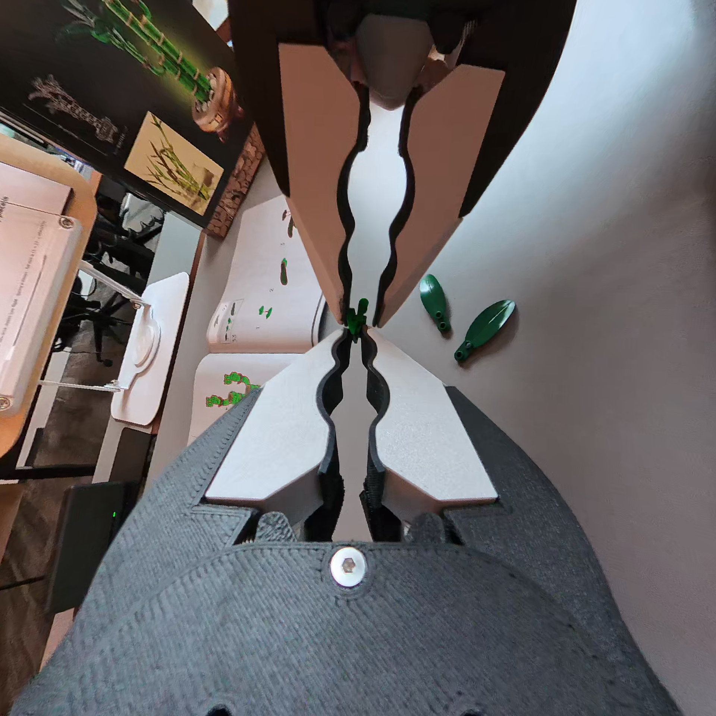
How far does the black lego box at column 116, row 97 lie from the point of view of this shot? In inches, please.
I'd estimate 11.5 inches.

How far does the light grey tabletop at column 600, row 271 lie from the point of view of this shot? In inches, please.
I'd estimate 6.3 inches.

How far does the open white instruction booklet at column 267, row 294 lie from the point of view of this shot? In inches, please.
I'd estimate 12.5 inches.

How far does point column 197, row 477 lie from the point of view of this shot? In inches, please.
I'd estimate 2.7 inches.

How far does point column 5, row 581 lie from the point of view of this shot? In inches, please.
I'd estimate 111.9 inches.

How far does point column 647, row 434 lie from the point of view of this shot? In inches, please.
I'd estimate 5.3 inches.

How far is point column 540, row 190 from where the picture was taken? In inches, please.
Roughly 7.4 inches.

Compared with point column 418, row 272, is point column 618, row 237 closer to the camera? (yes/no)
no

